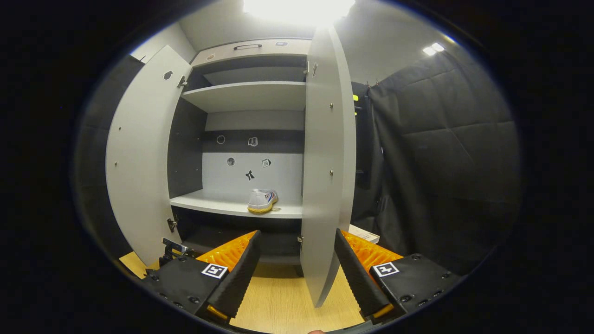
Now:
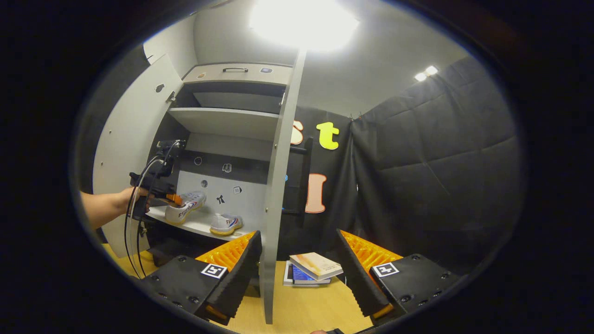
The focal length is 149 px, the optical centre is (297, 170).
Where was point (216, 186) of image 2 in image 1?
[244, 162]
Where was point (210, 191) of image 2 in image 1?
[238, 168]
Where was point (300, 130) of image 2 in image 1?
hidden
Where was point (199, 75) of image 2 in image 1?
[208, 57]
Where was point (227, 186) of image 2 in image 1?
[255, 161]
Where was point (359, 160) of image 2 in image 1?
[382, 126]
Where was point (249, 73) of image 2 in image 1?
[263, 47]
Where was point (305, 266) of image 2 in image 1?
hidden
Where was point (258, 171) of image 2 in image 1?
[285, 141]
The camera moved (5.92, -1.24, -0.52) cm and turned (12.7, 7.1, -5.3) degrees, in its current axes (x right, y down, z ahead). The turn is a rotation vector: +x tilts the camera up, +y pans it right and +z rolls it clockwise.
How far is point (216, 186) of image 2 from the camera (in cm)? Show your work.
Match in image 1: (244, 162)
Lens distortion: too large to triangulate
Estimated depth ≈ 64.6 cm
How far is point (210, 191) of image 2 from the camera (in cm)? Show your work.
Match in image 1: (238, 168)
Lens distortion: too large to triangulate
Estimated depth ≈ 63.4 cm
